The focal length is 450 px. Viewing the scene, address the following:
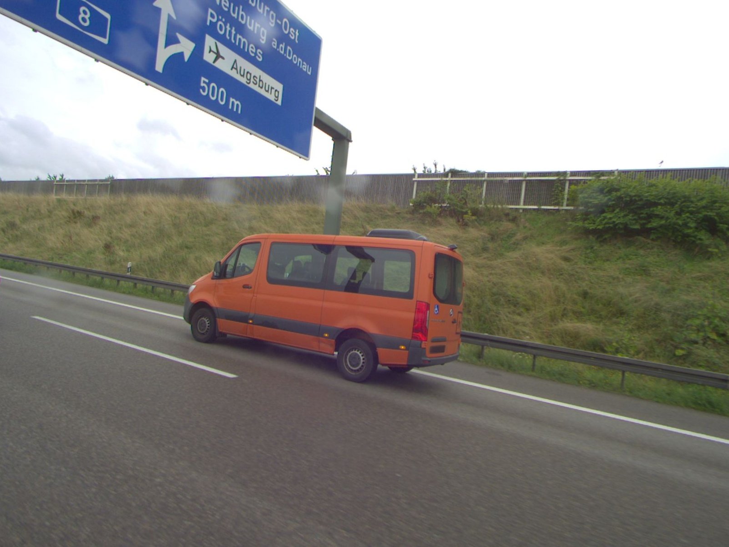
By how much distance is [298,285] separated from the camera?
799 cm

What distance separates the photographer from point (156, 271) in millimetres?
25007

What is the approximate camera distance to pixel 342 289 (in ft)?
24.7

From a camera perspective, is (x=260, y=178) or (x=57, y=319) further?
(x=260, y=178)

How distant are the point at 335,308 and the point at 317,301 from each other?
0.39m

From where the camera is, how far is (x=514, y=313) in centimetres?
1577

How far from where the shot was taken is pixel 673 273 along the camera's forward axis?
51.6 feet

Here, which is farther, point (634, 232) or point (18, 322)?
point (634, 232)

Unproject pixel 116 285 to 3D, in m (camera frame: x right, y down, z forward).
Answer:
(-11.78, 0.53, 21.02)

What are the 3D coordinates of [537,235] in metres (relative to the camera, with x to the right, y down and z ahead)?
(7.50, -1.56, 19.80)

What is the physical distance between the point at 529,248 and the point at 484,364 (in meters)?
13.3

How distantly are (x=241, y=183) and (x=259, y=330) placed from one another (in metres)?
28.0

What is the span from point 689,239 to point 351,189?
1816 centimetres

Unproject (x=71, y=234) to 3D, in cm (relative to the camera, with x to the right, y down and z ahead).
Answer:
(-2248, -290, 3393)

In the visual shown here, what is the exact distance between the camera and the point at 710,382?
9.67 metres

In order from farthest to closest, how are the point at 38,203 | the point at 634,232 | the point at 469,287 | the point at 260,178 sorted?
the point at 38,203, the point at 260,178, the point at 634,232, the point at 469,287

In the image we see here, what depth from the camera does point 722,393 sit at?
937 centimetres

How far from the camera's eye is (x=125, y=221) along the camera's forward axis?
114ft

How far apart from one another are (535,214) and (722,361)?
12183 mm

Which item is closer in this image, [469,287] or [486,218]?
[469,287]

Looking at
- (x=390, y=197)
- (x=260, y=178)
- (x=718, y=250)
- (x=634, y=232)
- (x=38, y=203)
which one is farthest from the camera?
(x=38, y=203)

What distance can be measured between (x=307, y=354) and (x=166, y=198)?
112ft

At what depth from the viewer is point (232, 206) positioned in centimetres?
3280
